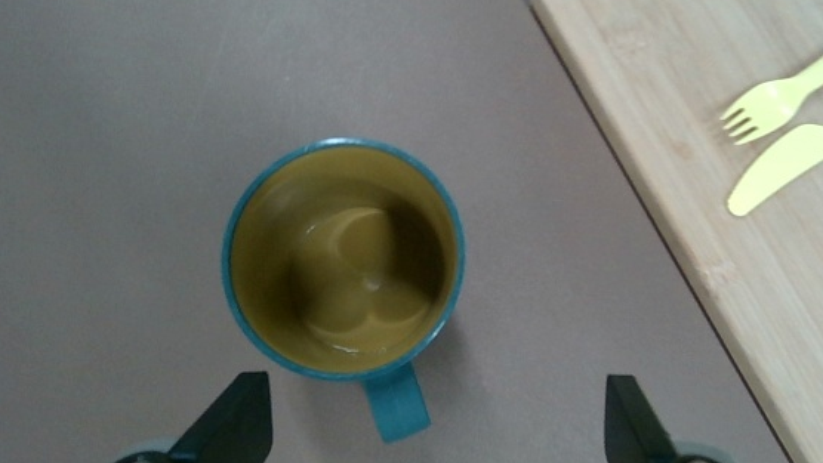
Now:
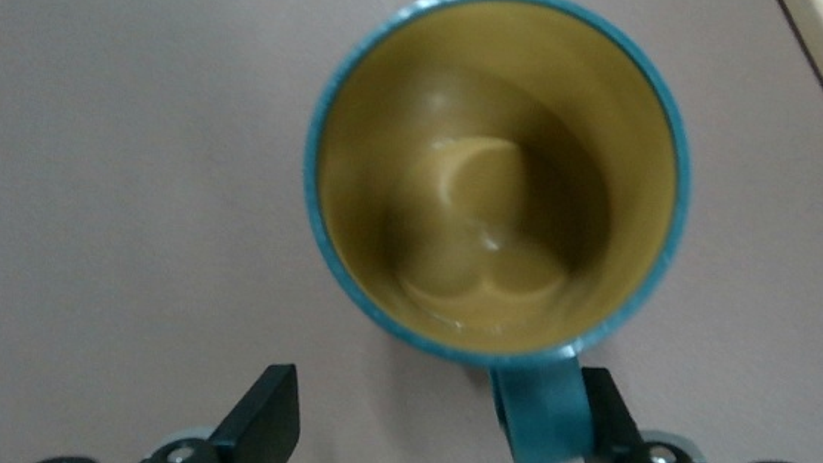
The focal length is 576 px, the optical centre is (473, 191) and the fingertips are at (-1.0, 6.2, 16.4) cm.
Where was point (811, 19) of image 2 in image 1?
[589, 94]
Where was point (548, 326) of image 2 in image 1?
[405, 346]
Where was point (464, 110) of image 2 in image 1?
[337, 196]
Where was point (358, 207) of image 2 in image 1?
[266, 277]
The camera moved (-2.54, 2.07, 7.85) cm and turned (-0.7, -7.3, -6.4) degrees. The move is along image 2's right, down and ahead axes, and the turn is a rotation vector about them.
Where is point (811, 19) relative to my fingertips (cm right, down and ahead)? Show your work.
Match in image 1: (589, 94)
Lens distortion: small
With the camera's turn undone = (589, 94) rotated by (0.7, 7.3, 6.4) degrees = (679, 101)
Disparity in x = 679 − 811 = -132 px
Pixels from centre = 679 − 473 = 206 px
Depth = (focal length × move right − pixels from centre × move ahead) / disparity = (576 × (-2.54) − 206 × 7.85) / (-132) = (-1463.04 − 1617.1) / (-132) = -3080.14 / (-132) = 23.3 cm
Right of the camera = (x − centre x) × depth / focal length = (811 − 473) × 23.3 / 576 = 13.7 cm
Down from the camera = (y − centre y) × depth / focal length = (19 − 191) × 23.3 / 576 = -7.0 cm
From the fingertips = (right, down, depth) − fingertips = (13.7, -7.0, 23.3) − (-1.0, 6.2, 16.4) = (14.7, -13.2, 6.9) cm
Between the fingers? no
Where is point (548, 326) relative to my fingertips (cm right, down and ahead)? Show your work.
Match in image 1: (405, 346)
Lens distortion: small
With the camera's turn undone = (405, 346) rotated by (0.7, 7.3, 6.4) degrees = (462, 333)
Disparity in x = 462 − 548 = -86 px
Pixels from centre = 462 − 473 = -11 px
Depth = (focal length × move right − pixels from centre × move ahead) / disparity = (576 × (-2.54) − (-11) × 7.85) / (-86) = (-1463.04 − (-86.35)) / (-86) = -1376.69 / (-86) = 16.0 cm
Right of the camera = (x − centre x) × depth / focal length = (548 − 473) × 16.0 / 576 = 2.1 cm
Down from the camera = (y − centre y) × depth / focal length = (326 − 191) × 16.0 / 576 = 3.8 cm
From the fingertips = (right, down, depth) − fingertips = (2.1, 3.8, 16.0) − (-1.0, 6.2, 16.4) = (3.1, -2.4, -0.4) cm
Between the fingers? no
